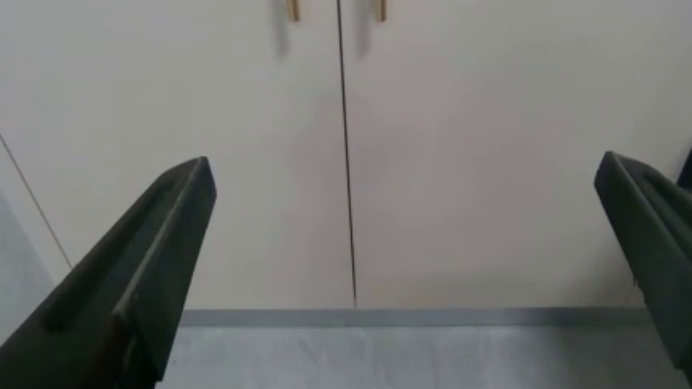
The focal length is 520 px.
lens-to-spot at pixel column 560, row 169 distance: 629 millimeters.
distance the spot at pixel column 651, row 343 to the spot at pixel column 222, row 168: 755 millimeters.
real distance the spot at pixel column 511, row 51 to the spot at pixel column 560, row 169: 177 millimeters.
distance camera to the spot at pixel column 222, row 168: 641 millimeters.
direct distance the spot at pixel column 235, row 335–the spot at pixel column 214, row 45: 539 millimeters.
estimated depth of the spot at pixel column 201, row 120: 600 millimeters.
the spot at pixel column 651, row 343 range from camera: 849 millimeters.
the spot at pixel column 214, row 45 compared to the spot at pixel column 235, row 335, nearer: The spot at pixel column 214, row 45.
